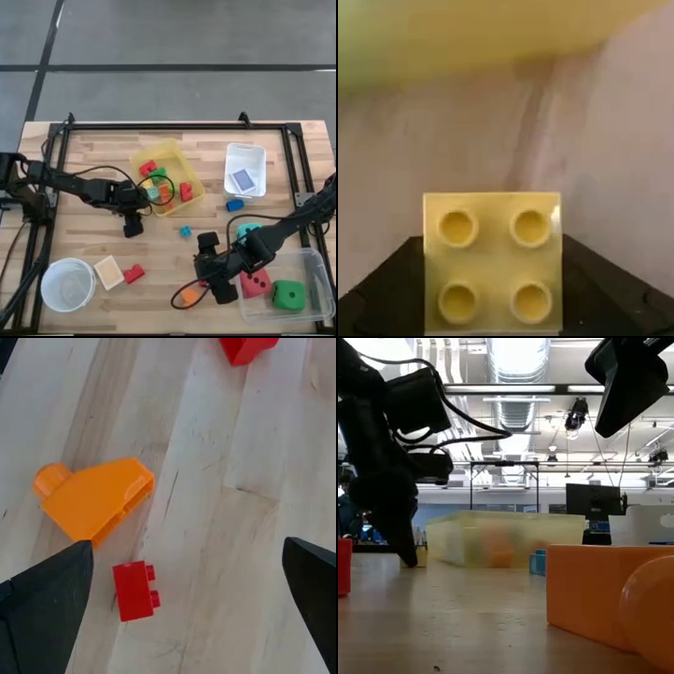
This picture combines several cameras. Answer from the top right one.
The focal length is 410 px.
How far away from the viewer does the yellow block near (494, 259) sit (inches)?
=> 3.6 inches
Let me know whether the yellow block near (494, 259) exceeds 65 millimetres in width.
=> no
